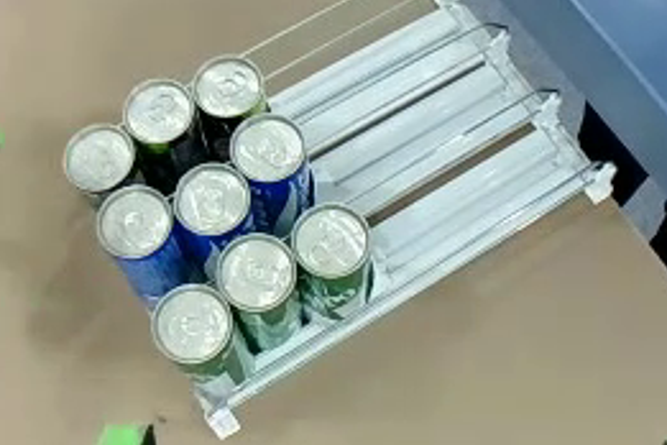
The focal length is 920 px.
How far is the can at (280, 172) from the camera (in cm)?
61.8
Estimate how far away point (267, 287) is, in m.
0.580
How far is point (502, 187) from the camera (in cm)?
75.9
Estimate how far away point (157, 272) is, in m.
0.607
